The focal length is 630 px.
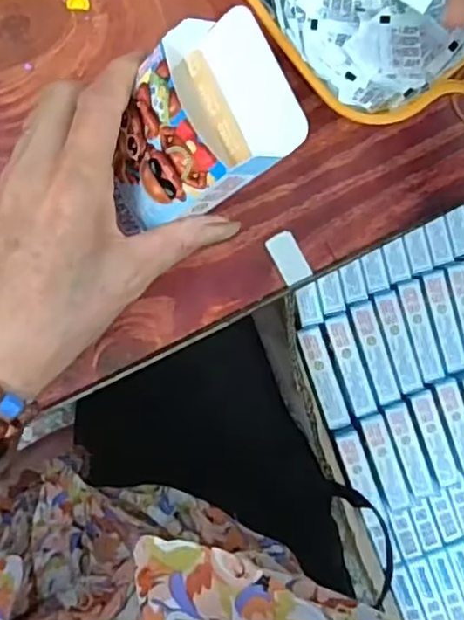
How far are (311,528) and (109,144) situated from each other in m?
0.372

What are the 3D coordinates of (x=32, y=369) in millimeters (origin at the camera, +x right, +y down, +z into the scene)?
(-82, 24, 260)

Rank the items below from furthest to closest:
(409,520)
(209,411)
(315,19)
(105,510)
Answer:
1. (409,520)
2. (209,411)
3. (105,510)
4. (315,19)

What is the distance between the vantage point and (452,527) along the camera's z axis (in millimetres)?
679

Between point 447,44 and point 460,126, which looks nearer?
point 447,44

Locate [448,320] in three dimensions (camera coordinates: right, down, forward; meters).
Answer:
(0.193, 0.007, 0.577)

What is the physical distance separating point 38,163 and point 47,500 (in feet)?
0.842

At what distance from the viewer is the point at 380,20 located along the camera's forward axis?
0.326 m

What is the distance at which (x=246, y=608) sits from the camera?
0.906ft

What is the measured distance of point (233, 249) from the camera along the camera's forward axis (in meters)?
0.380

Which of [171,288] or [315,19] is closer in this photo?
[315,19]

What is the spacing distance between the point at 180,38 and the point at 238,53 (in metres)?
0.027

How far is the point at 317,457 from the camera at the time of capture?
20.58 inches

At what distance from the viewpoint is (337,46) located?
1.081ft

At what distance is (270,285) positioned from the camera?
1.263 feet

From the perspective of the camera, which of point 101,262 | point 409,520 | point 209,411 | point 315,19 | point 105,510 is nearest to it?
point 101,262

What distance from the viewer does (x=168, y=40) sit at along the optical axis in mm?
257

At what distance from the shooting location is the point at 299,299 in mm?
561

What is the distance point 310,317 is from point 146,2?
0.303 m

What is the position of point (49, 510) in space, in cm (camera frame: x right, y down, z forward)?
(-11.9, 12.9, 42.4)

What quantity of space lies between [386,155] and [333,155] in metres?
0.033

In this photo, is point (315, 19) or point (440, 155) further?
point (440, 155)

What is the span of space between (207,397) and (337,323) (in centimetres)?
13.2
